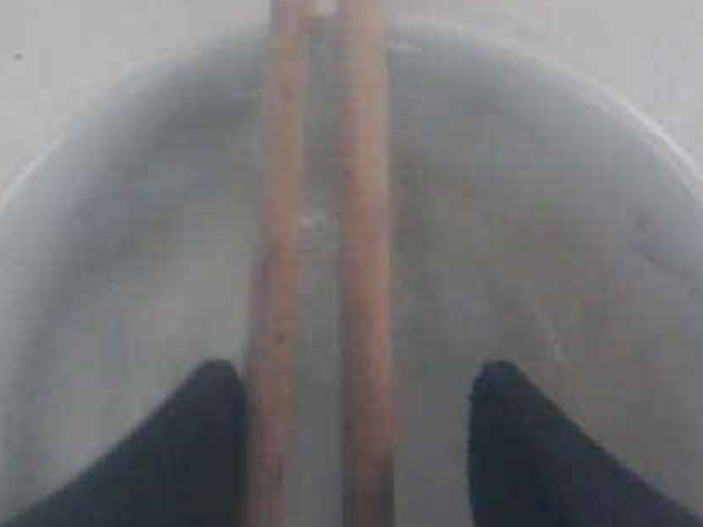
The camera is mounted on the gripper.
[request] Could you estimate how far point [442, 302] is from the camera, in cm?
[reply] 17.4 centimeters
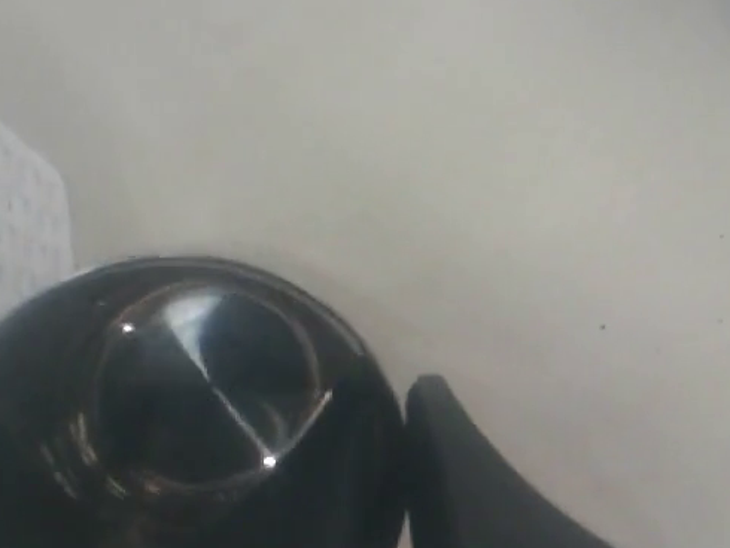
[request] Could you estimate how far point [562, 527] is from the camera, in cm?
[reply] 7.3 centimeters
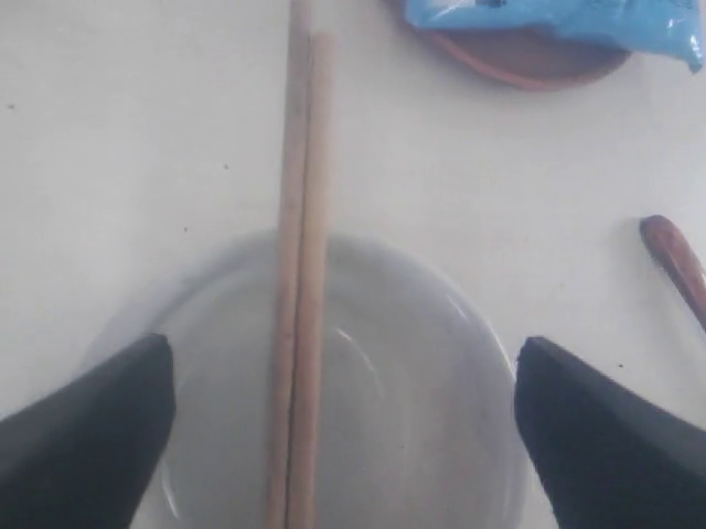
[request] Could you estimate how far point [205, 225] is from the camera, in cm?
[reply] 19.5 centimeters
